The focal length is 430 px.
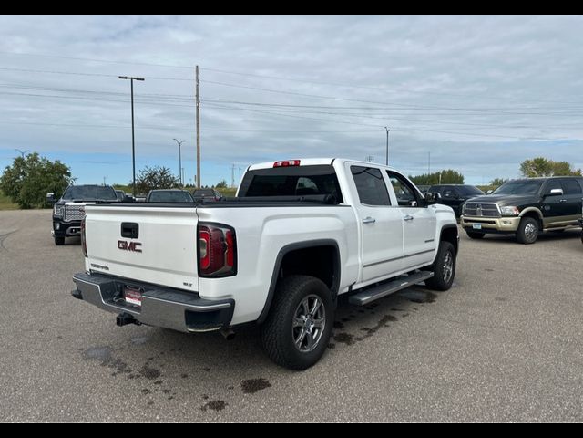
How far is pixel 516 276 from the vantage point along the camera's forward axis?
305 inches

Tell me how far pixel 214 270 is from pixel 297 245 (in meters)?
0.82

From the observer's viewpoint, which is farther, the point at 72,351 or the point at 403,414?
the point at 72,351

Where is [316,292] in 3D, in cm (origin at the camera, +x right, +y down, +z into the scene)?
(22, 66, 383)

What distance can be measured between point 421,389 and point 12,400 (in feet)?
10.3

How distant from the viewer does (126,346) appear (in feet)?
14.3

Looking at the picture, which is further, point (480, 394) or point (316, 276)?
point (316, 276)

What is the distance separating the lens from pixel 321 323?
13.0 feet

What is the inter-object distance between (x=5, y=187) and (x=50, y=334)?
215 ft

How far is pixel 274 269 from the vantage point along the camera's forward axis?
342cm

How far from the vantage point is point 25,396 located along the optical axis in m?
3.28

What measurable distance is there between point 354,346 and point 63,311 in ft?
12.5

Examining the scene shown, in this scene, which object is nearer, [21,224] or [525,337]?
[525,337]

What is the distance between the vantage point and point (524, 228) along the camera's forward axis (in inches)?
487

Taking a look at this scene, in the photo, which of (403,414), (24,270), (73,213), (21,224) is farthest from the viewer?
(21,224)

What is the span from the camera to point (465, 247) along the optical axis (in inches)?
468

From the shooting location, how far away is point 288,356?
11.6 ft

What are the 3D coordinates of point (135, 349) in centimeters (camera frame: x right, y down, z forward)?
(-157, 130, 429)

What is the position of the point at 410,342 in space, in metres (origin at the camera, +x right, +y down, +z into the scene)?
(1.23, 1.27, 4.42)

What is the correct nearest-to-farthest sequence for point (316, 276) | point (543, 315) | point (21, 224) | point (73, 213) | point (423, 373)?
1. point (423, 373)
2. point (316, 276)
3. point (543, 315)
4. point (73, 213)
5. point (21, 224)

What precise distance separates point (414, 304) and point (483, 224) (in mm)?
8039

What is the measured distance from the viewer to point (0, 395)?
330cm

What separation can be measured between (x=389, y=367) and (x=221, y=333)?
1.57 metres
